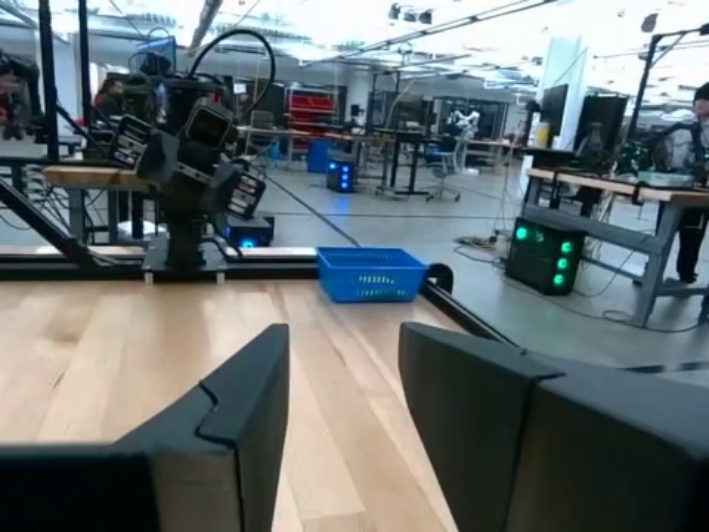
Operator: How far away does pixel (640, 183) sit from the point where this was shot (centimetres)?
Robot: Maybe 297.5cm.
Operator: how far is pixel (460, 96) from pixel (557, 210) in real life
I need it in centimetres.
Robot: ~200.2cm
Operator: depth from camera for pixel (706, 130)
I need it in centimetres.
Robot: Estimated at 329.2cm.
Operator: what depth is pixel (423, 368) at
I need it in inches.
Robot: It's 3.7in away.
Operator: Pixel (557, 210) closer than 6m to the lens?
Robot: yes
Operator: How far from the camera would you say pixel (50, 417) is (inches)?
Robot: About 15.0in.
